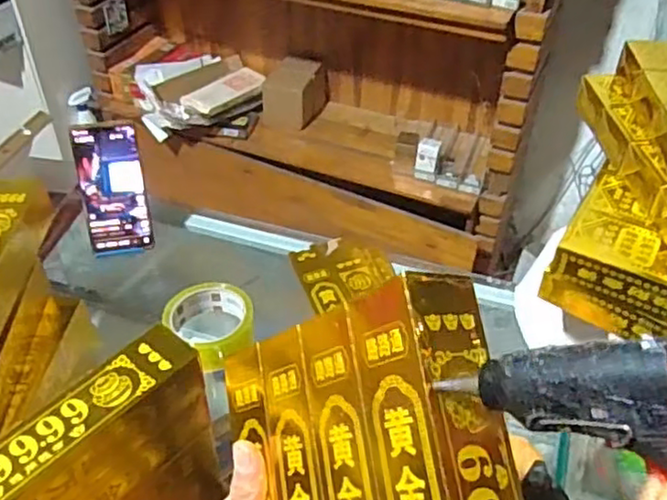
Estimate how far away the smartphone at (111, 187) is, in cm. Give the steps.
Edges: (100, 122), (124, 252)
Real span parallel to the image plane ≈ 15.9 cm
Span in pixels = √((124 - 100)² + (252 - 122)²) = 132 px
Focal length ≈ 670 px
Distance = focal length · real span / span in pixels = 670 · 15.9 / 132 = 80.7 cm
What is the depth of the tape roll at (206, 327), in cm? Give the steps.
Edges: (186, 288), (240, 349)
Real span parallel to the image plane ≈ 8.8 cm
Span in pixels = √((240 - 186)² + (349 - 288)²) = 81 px
Distance = focal length · real span / span in pixels = 670 · 8.8 / 81 = 72.8 cm
